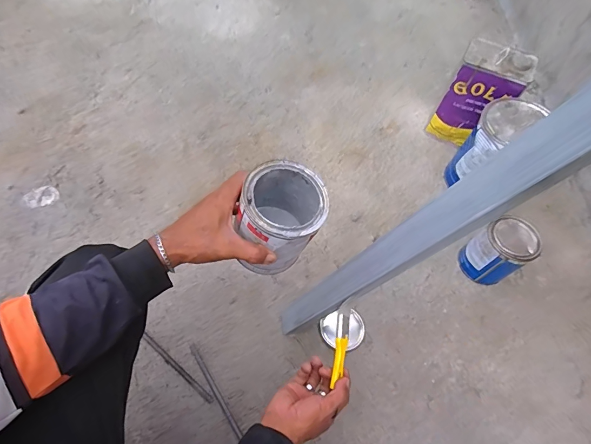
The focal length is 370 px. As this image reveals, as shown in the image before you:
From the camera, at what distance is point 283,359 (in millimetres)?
728

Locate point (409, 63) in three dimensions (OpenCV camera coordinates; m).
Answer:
(0.359, -0.504, 1.183)

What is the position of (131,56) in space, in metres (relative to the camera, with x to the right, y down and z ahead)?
(-0.511, -0.514, 1.110)

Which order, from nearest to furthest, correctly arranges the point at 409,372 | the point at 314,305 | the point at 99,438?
the point at 99,438, the point at 314,305, the point at 409,372

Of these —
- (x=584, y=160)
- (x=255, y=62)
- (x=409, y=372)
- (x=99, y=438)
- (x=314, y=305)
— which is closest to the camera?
(x=584, y=160)

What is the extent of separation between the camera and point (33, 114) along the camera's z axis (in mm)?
986

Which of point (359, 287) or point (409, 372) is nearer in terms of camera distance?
point (359, 287)

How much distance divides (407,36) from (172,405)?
1.272 meters

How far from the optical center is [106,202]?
2.897 ft

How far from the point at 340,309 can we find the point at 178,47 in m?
0.968

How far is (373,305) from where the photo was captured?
80.2 cm

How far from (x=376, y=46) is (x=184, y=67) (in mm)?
613

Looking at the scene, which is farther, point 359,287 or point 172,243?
point 359,287

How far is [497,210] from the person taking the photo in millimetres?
371

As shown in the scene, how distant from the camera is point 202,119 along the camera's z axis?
1.008 m

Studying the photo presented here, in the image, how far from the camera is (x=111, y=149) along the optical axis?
0.946 metres

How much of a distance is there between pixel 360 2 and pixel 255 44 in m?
0.436

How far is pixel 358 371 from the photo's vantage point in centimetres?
73.5

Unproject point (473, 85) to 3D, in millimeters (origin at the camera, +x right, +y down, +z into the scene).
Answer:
(409, -314, 868)

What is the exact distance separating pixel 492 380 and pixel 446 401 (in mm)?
104

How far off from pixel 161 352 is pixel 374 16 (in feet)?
4.042

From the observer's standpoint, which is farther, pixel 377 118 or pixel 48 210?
pixel 377 118

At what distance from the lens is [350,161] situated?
983 millimetres
